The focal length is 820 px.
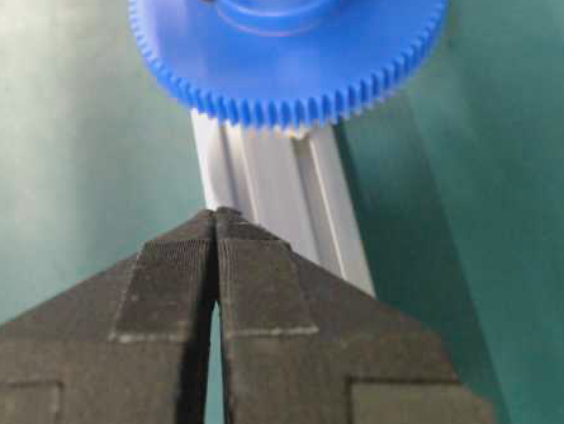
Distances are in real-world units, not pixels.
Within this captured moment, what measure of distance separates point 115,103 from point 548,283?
215mm

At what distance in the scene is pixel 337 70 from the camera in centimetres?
24.7

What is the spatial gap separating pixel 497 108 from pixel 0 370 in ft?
1.127

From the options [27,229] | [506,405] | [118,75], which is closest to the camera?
[506,405]

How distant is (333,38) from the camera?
0.254 metres

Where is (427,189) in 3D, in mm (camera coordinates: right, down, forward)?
(65, -10, 374)

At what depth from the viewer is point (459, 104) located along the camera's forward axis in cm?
39.6

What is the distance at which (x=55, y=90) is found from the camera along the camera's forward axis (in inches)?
15.89

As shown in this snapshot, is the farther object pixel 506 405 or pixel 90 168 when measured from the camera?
pixel 90 168

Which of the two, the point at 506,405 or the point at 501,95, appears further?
the point at 501,95

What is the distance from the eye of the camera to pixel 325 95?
0.244m

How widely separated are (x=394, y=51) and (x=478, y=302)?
14.1 centimetres

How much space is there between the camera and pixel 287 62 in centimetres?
25.2

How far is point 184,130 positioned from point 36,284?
10.0 centimetres

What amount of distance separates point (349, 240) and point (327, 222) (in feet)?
0.047

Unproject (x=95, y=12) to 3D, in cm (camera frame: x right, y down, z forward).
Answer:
(-9.8, -10.5, 42.7)

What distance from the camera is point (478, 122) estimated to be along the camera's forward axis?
391 mm

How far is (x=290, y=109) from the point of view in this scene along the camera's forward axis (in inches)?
9.66

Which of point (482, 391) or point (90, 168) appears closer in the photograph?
point (482, 391)

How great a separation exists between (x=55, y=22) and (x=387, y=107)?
0.178 m

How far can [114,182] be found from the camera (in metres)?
0.378

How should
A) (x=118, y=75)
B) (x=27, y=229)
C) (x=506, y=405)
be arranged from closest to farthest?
(x=506, y=405) < (x=27, y=229) < (x=118, y=75)

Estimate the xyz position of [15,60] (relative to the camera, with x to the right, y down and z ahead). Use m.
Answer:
(-0.136, -0.077, 0.413)
